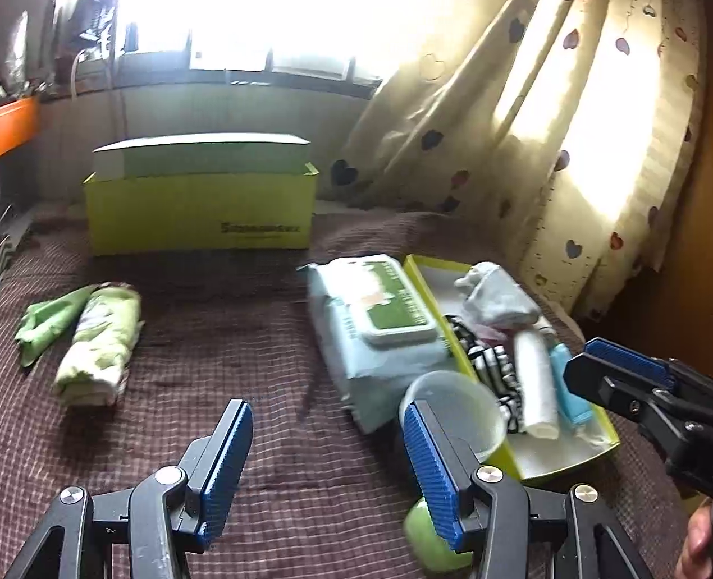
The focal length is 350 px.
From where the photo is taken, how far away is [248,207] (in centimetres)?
37.2

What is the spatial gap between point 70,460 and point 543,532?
10.24 inches

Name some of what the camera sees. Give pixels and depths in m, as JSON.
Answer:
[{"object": "tray", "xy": [560, 462], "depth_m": 0.244}, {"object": "checked cloth", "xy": [227, 336], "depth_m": 0.280}, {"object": "green roll", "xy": [100, 345], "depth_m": 0.193}]

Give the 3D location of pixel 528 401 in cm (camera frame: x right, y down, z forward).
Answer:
(14.8, 9.1, 25.7)

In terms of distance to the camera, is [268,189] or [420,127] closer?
[268,189]

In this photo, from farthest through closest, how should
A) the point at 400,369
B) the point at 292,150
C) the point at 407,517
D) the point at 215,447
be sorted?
the point at 292,150 → the point at 400,369 → the point at 407,517 → the point at 215,447

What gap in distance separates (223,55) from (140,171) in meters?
0.314

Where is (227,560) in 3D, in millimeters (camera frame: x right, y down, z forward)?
(-70, 152, 141)

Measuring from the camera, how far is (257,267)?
37.2cm

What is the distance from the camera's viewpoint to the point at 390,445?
23.1 centimetres

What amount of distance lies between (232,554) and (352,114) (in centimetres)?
62.5

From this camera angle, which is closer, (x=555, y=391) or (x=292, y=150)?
(x=555, y=391)

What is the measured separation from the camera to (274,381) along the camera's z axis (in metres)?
0.258

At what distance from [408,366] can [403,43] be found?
22.34 inches

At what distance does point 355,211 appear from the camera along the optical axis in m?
0.586

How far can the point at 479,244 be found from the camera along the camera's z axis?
0.572 meters

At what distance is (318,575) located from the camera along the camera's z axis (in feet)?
0.480

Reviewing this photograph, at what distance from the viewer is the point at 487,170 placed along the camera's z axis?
2.132ft
